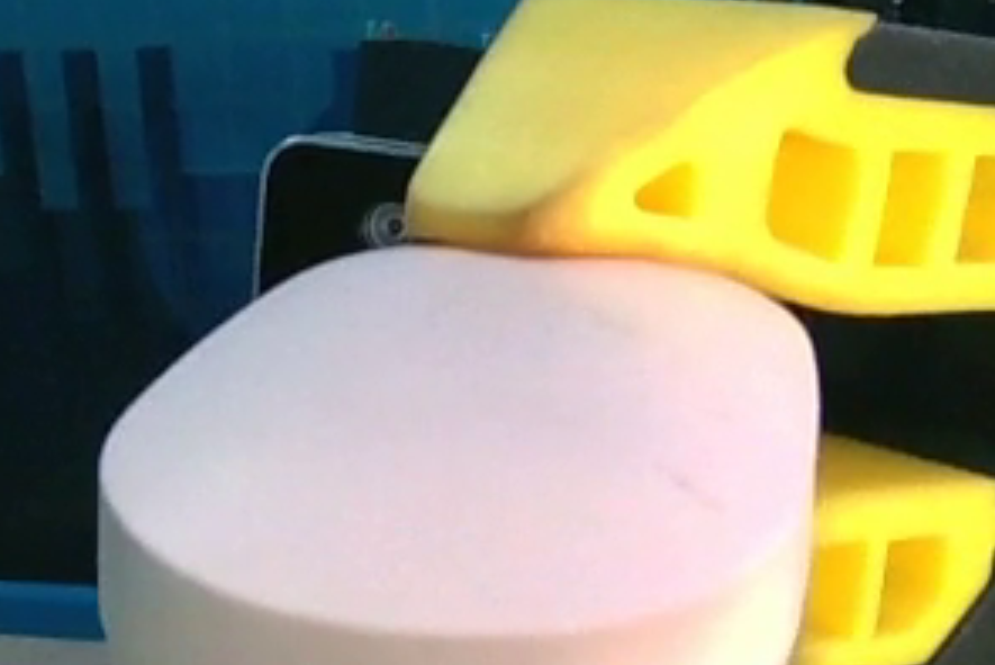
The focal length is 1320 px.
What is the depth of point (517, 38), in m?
0.118
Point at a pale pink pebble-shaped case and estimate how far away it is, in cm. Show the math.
Location: (460, 514)
Endpoints: (104, 581), (793, 631)
Apparent span = sqrt((793 - 104)^2 + (631 - 581)^2) = 691 px
Physical span: about 3.5 cm
Distance from the camera = focal length * physical span / apparent span = 1320 * 3.5 / 691 = 6.7 cm
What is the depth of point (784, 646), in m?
0.069
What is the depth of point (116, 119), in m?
0.693
